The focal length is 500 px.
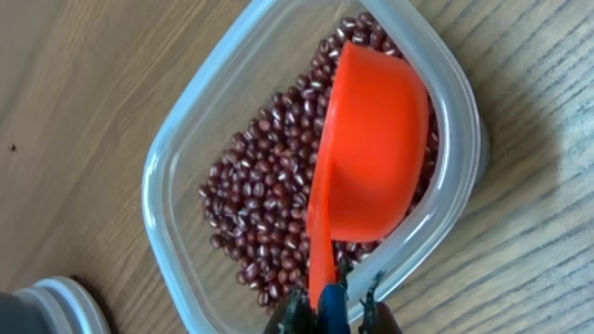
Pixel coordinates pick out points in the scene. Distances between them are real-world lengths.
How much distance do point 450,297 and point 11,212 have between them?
49.2 centimetres

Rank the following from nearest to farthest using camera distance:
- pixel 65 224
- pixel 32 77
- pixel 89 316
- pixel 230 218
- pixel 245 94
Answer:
pixel 245 94 → pixel 230 218 → pixel 89 316 → pixel 65 224 → pixel 32 77

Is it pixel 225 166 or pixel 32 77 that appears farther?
pixel 32 77

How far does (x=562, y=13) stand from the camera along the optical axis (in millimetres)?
186

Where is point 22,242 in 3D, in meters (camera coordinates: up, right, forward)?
(-0.075, -0.273, 0.533)

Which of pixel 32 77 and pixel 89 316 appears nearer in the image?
pixel 89 316

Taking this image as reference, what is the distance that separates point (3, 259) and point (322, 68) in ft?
1.601

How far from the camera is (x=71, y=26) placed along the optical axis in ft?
1.541

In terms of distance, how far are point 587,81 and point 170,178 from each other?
0.189 meters

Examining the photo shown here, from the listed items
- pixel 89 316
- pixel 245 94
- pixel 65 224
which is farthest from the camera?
pixel 65 224

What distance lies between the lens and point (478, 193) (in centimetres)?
21.0

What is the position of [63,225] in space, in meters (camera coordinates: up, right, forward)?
(-0.052, -0.207, 0.472)

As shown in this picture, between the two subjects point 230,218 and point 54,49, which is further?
point 54,49

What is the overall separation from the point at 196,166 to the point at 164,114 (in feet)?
0.435

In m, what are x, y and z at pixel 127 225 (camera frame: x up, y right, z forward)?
(-0.045, -0.129, 0.401)

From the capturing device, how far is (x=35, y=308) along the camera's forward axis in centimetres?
40.3

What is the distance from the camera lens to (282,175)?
237mm

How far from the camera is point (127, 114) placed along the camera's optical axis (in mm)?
404

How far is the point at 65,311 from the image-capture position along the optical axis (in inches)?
15.87

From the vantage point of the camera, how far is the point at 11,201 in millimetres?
552

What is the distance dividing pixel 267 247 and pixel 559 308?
0.129 meters

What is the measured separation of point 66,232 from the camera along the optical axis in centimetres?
47.0

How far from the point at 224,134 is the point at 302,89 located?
0.045 meters
